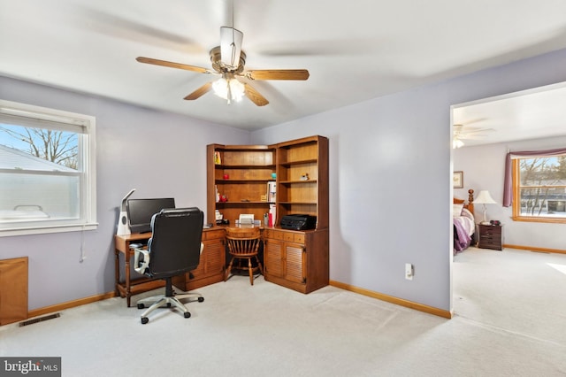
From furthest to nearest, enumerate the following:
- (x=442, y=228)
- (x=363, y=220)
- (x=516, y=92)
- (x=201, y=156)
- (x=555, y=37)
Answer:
1. (x=201, y=156)
2. (x=363, y=220)
3. (x=442, y=228)
4. (x=516, y=92)
5. (x=555, y=37)

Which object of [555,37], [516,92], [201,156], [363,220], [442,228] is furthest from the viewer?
[201,156]

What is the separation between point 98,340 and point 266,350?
1.47 metres

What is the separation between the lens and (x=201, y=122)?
420 centimetres

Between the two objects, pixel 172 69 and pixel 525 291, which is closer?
pixel 172 69

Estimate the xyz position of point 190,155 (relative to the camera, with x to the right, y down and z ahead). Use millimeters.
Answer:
(-1408, -505, 4066)

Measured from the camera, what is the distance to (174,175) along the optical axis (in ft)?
12.7

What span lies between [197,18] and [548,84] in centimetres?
278

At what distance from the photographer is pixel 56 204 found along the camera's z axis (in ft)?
9.72

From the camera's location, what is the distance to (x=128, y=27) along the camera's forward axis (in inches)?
71.8

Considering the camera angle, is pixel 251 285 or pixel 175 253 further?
pixel 251 285

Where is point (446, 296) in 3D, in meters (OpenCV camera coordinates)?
(1.66, 1.10, 2.72)

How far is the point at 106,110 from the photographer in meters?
3.22

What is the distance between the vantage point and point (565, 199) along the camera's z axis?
549 centimetres

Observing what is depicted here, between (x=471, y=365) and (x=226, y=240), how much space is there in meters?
3.14

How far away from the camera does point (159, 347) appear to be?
2.20m

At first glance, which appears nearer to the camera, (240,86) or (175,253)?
(240,86)

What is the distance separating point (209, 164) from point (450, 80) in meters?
3.32

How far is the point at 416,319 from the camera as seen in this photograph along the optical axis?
2.67 meters

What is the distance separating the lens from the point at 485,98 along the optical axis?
2.49m

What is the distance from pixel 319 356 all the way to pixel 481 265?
3.97 m

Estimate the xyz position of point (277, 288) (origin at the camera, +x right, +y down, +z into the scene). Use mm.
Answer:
(-77, 1333, 3576)

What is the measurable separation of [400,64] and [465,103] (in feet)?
2.68
